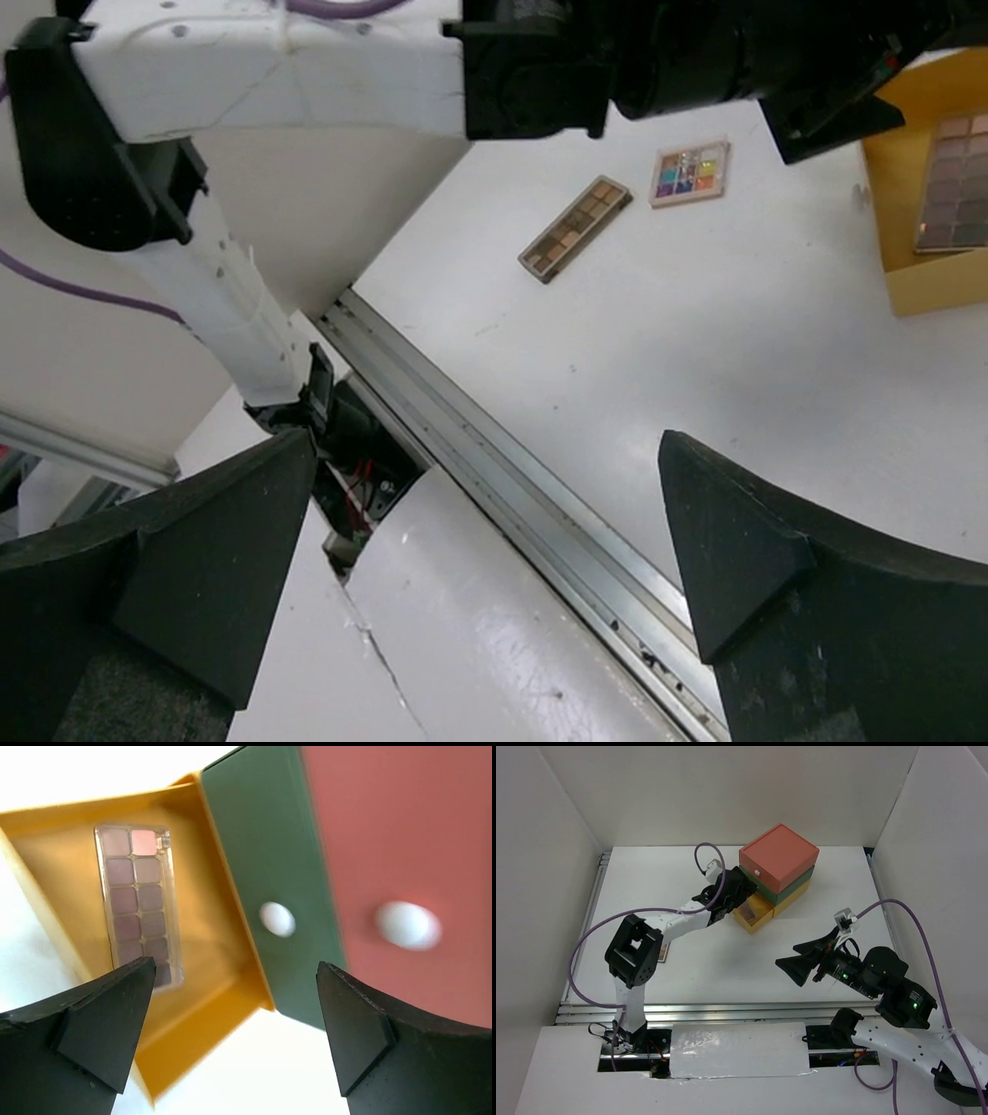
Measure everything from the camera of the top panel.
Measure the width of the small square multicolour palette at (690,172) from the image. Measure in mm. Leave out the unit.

70

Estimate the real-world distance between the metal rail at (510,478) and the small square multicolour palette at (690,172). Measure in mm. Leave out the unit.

346

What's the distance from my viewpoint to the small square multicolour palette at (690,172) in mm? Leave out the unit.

596

